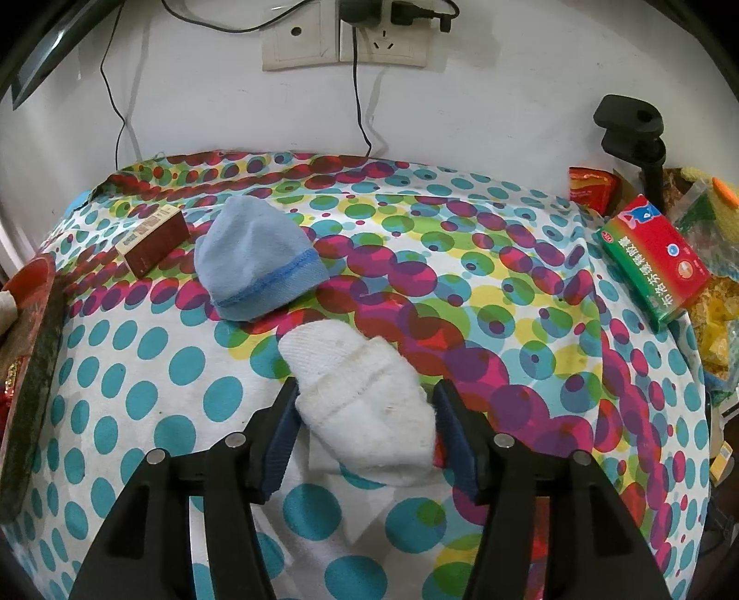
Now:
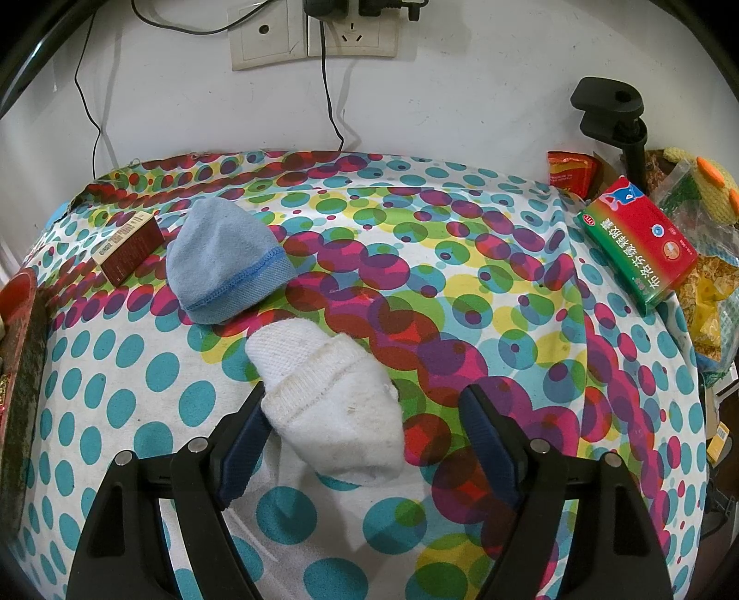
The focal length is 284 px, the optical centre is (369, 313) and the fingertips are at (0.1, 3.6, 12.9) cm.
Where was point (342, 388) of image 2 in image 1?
[380, 388]
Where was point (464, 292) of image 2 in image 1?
[489, 303]
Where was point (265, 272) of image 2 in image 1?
[299, 272]
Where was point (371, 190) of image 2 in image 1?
[399, 197]
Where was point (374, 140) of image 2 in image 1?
[401, 147]
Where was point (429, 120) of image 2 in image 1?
[456, 131]
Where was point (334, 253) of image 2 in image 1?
[364, 258]
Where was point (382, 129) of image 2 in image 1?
[410, 138]
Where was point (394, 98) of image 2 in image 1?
[423, 107]
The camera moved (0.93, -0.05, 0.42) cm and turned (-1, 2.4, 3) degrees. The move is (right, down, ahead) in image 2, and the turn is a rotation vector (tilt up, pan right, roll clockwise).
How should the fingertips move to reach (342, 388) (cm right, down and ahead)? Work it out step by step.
Match in image 1: (380, 388)
Lens distortion: small
Corrected for the turn = (380, 388) rotated by (1, -2.4, -3) degrees = (372, 382)
Shift in x = 372 − 342 = 30 px
Pixels from centre = 372 − 369 = 3 px
Depth = (focal length × move right − pixels from centre × move ahead) ÷ shift = (284 × 0.93 − 3 × 0.42) ÷ 30 = (264.12 − 1.26) ÷ 30 = 262.86 ÷ 30 = 8.8 cm
Right of the camera = (x − centre x) × depth ÷ focal length = (342 − 369) × 8.8 ÷ 284 = -0.8 cm
Down from the camera = (y − centre y) × depth ÷ focal length = (388 − 313) × 8.8 ÷ 284 = 2.3 cm
From the fingertips = (right, down, depth) − fingertips = (-0.8, 2.3, 8.8) − (0.1, 3.6, 12.9) = (-0.9, -1.3, -4.1) cm
Between the fingers? no
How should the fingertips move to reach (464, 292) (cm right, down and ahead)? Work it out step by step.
Match in image 1: (489, 303)
Lens distortion: too large to triangulate
Depth ≈ 15.6 cm
Right of the camera ≈ 5.5 cm
Down from the camera ≈ -1.2 cm
From the fingertips = (right, down, depth) − fingertips = (5.5, -1.2, 15.6) − (0.1, 3.6, 12.9) = (5.4, -4.8, 2.7) cm
Between the fingers? no
